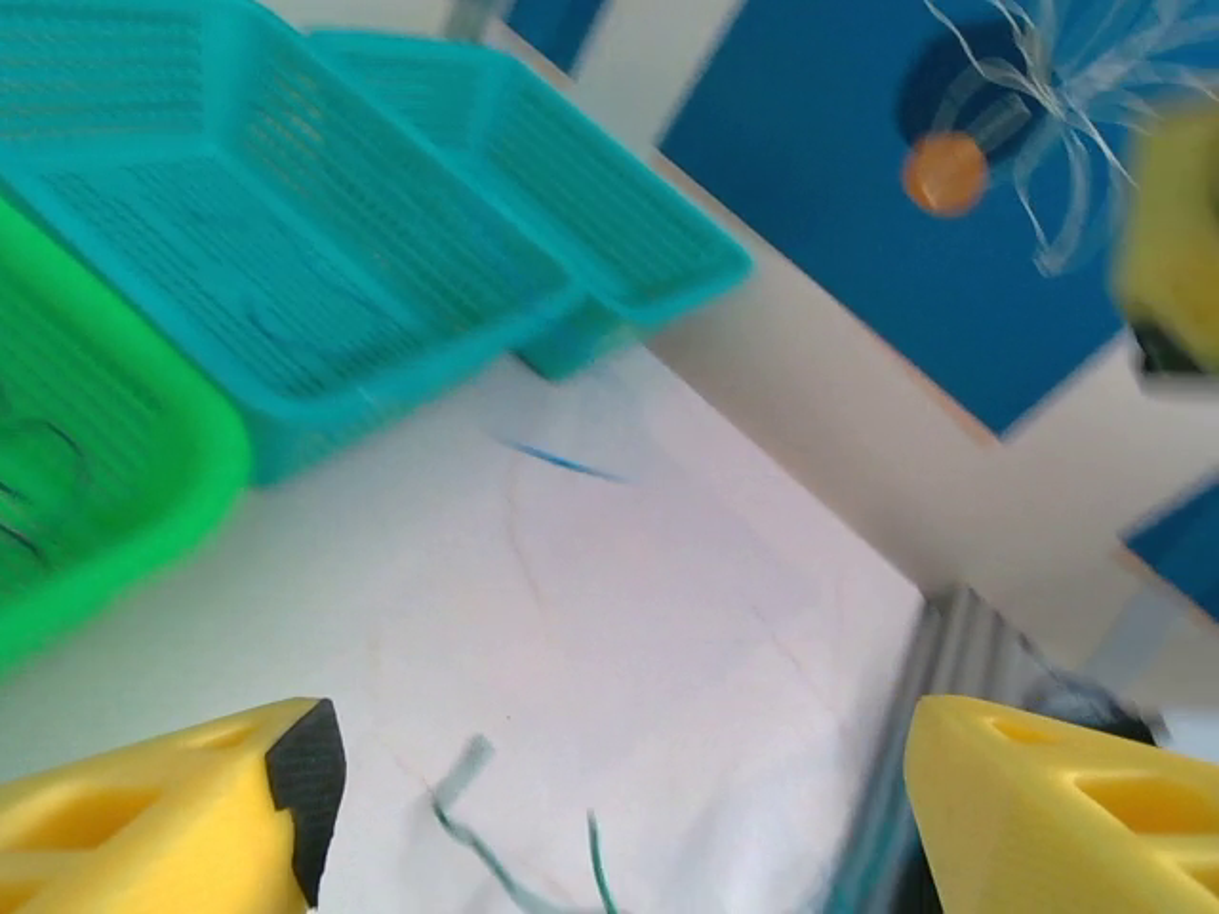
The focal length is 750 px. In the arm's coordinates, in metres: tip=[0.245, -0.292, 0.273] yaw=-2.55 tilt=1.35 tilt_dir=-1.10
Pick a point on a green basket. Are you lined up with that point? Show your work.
Green basket: pixel (124, 452)
Spot straight below the gripper: below the image
Offset right in the image ≈ -0.129 m
Offset up in the image ≈ 0.189 m
Image right, in the arm's axes = (cos(yaw), sin(yaw)) = (cos(-2.55), sin(-2.55)) = (-0.830, -0.558)
Image up, in the arm's axes = (-sin(yaw), cos(yaw)) = (0.558, -0.830)
Move = offset right × image right + offset up × image up = -0.129 × (-0.830, -0.558) + 0.189 × (0.558, -0.830) = (0.213, -0.085) m
New position = tip + move = (0.245, -0.292) + (0.213, -0.085) = (0.458, -0.377) m
Distance to move = √(0.213² + (-0.085)²) = 0.229 m
Lined up (within 0.02 m)? 0.229 ≥ 0.02, so no
